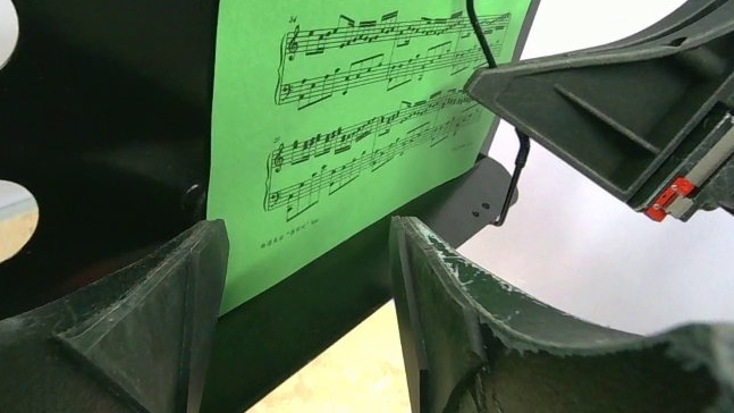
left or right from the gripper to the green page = right
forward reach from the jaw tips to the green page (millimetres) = 57
